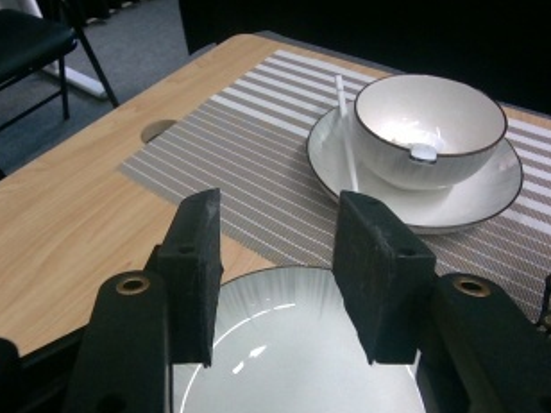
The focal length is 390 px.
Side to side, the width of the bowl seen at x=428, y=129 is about 11 centimetres.
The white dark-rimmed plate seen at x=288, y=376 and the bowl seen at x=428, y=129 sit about 25 centimetres from each other.
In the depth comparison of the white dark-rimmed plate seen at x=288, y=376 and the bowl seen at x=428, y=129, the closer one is the white dark-rimmed plate.
